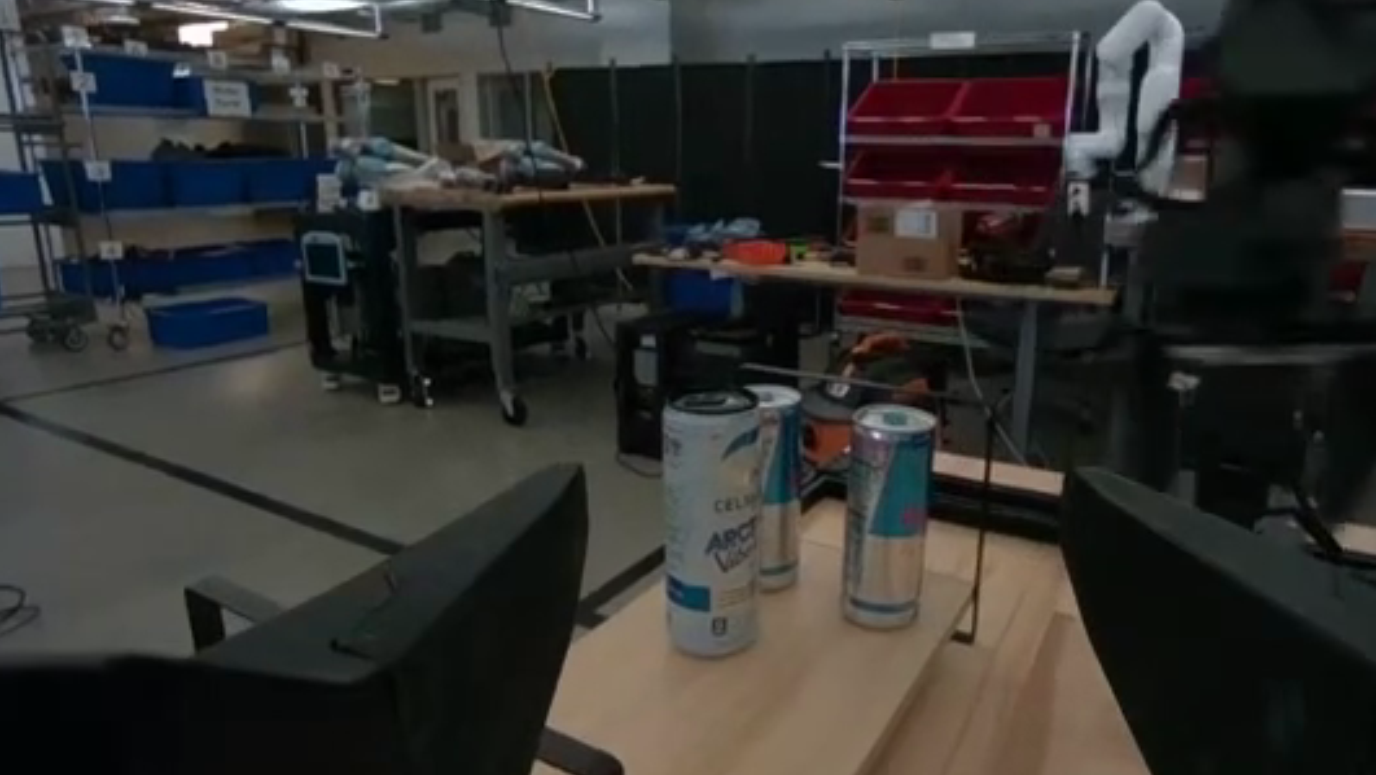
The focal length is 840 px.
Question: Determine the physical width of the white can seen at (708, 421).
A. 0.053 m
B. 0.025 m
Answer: A

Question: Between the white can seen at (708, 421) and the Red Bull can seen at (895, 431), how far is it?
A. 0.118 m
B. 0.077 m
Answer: A

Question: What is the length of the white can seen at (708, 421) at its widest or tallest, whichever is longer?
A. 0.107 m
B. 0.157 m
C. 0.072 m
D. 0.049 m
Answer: B

